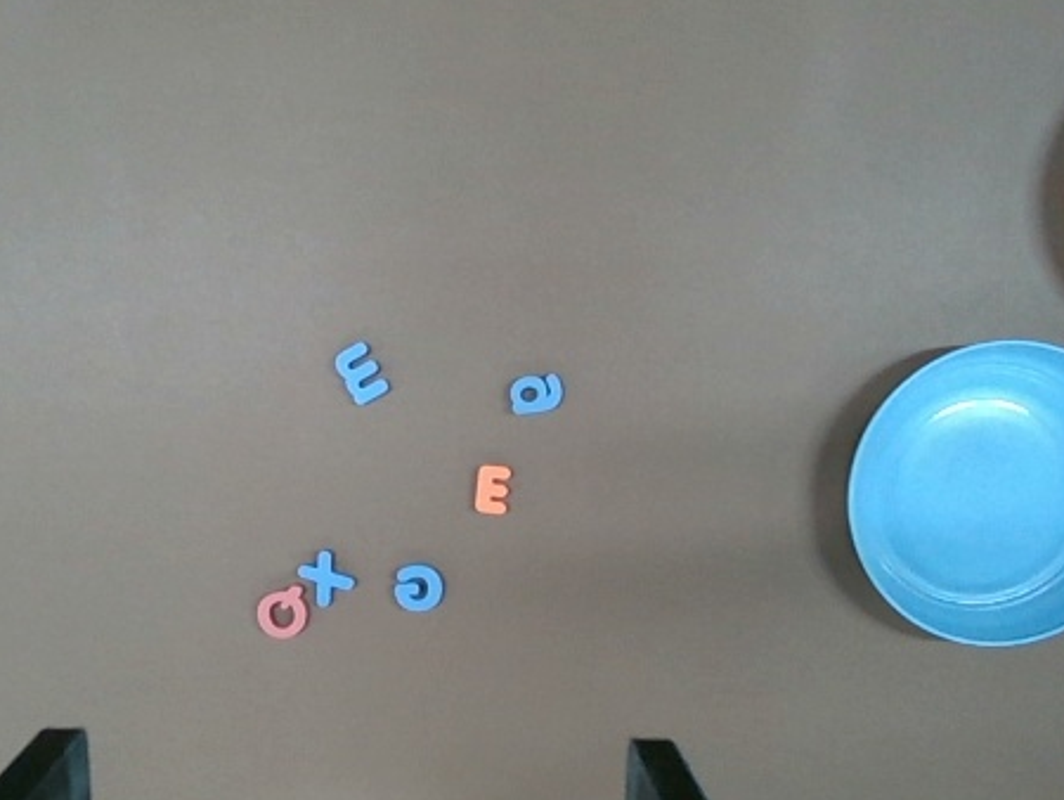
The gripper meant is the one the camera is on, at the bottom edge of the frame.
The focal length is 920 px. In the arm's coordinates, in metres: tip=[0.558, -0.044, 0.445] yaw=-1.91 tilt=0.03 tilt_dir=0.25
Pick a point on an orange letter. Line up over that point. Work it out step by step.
Orange letter: at (490, 495)
Where the gripper would land: (415, 489)
Gap right in the picture ≈ 0.050 m
Gap up in the picture ≈ -0.004 m
Picture right, in the arm's axes = (cos(yaw), sin(yaw)) = (cos(-1.91), sin(-1.91)) = (-0.333, -0.943)
Picture up, in the arm's axes = (-sin(yaw), cos(yaw)) = (0.943, -0.333)
Move = gap right * picture right + gap up * picture up = 0.050 * (-0.333, -0.943) + (-0.004) * (0.943, -0.333) = (-0.020, -0.046) m
New position = tip + move = (0.558, -0.044) + (-0.020, -0.046) = (0.538, -0.090) m
Length of the move = sqrt((-0.020)^2 + (-0.046)^2) = 0.050 m
Lined up before the move (within 0.02 m)? 0.050 >= 0.02, so no
